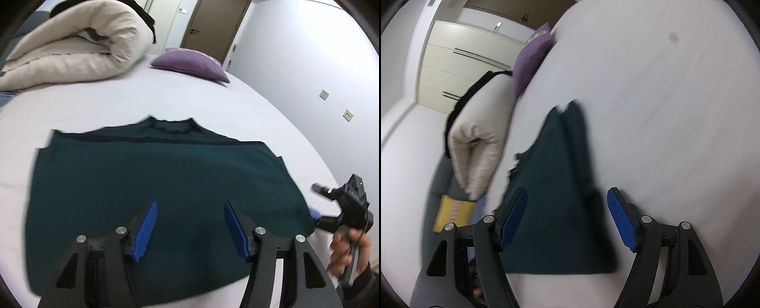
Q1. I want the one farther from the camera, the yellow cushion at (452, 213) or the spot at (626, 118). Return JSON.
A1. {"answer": "yellow cushion at (452, 213)"}

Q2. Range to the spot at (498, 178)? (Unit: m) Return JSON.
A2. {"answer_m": 0.64}

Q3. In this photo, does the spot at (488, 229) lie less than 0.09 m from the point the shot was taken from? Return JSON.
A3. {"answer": true}

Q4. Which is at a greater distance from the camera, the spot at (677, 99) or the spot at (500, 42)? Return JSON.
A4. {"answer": "spot at (500, 42)"}

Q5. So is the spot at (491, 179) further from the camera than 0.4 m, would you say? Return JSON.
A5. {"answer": true}

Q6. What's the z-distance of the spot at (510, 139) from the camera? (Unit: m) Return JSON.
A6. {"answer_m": 0.59}

